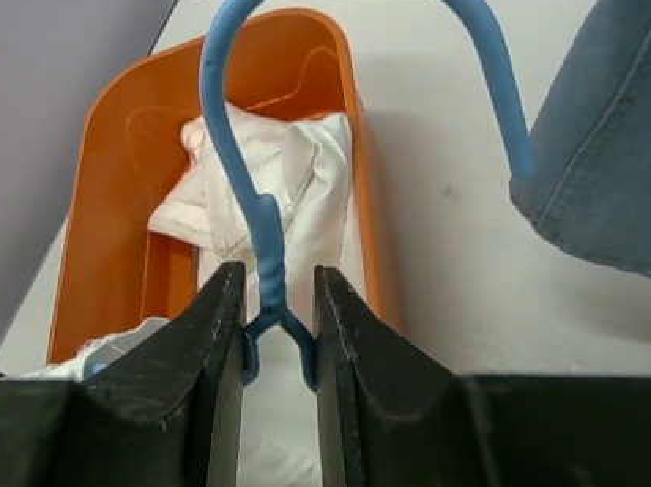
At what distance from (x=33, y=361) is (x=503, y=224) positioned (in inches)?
21.43

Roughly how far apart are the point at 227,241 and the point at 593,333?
0.314 metres

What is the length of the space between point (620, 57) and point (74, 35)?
741 mm

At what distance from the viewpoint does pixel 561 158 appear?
13.46 inches

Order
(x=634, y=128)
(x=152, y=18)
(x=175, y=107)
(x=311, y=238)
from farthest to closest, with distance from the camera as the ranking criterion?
(x=152, y=18) → (x=175, y=107) → (x=311, y=238) → (x=634, y=128)

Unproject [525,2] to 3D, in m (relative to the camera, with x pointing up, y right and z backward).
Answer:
(0.264, 0.218, -0.672)

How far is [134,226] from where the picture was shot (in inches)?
24.66

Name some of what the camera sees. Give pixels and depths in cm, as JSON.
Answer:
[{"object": "orange basket", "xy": [120, 163], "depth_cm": 62.3}]

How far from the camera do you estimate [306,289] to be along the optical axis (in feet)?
1.505

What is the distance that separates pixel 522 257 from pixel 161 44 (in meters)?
0.593

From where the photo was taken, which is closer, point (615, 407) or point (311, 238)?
point (615, 407)

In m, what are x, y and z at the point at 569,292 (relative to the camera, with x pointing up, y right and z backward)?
(-0.040, 0.202, -0.534)

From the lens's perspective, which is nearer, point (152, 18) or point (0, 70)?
point (0, 70)

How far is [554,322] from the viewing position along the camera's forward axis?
52.9 centimetres

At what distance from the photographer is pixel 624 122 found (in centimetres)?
29.9

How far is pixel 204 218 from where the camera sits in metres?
0.595

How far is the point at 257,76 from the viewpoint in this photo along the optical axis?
63.1cm

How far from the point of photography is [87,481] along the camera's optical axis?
4.3 cm
